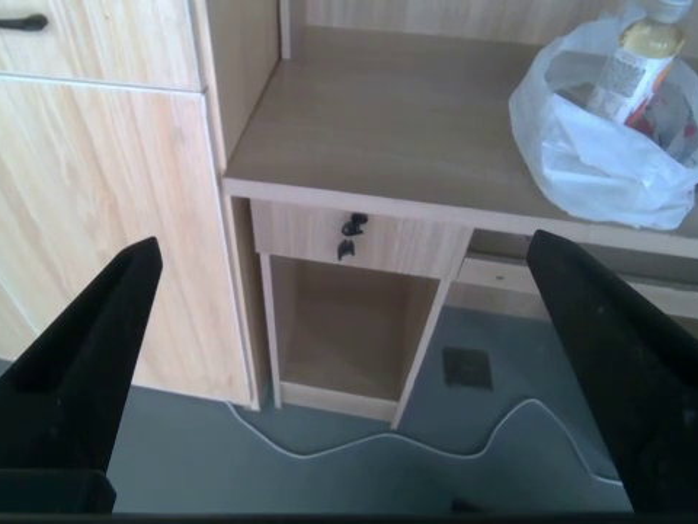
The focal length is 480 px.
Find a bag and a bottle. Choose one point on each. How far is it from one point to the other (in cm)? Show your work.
Bag: at (612, 176), depth ≈ 48.5 cm
Bottle: at (652, 41), depth ≈ 54.0 cm
Offset across the image ≈ 18.5 cm
Depth offset = 54.0 - 48.5 = 5.5 cm
Distance = √(offset across the image² + depth offset²) = √(18.5² + 5.5²) = 19.3 cm
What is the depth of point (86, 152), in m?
0.58
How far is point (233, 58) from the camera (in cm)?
55.1
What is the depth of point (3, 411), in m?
0.08
